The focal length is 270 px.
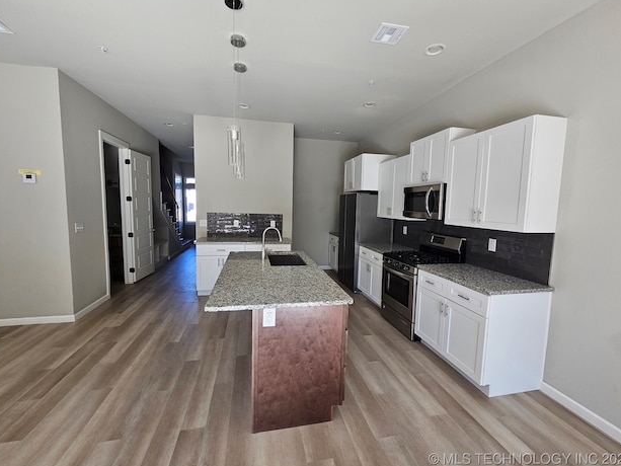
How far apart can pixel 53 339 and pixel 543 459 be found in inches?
172

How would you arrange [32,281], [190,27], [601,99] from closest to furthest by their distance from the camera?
[601,99]
[190,27]
[32,281]

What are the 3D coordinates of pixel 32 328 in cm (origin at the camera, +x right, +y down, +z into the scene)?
(-318, 110, 316)

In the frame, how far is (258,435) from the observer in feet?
5.92

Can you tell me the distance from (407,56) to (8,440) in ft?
13.8

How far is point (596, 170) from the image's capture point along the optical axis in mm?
1915

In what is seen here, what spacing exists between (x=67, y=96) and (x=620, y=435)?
230 inches

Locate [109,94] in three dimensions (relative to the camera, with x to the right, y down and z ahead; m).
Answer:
(-2.73, -1.88, 3.70)

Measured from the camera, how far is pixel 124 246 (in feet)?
16.0

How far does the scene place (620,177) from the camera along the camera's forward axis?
1.78m

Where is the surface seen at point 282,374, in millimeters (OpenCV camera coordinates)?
(-187, 933, 1811)

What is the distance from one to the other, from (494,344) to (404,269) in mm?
1146

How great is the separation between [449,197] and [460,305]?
44.7 inches

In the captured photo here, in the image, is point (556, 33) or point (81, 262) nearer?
point (556, 33)

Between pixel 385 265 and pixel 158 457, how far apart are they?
9.35 feet

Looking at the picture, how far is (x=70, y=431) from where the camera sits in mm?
1810

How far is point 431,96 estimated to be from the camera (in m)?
3.56

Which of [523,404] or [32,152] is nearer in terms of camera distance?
[523,404]

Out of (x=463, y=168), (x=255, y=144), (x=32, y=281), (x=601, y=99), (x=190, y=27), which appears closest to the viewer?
(x=601, y=99)

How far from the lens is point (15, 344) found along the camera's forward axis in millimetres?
2815

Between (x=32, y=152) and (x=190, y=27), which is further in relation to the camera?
(x=32, y=152)

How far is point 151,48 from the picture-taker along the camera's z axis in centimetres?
254

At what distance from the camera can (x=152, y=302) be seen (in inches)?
163
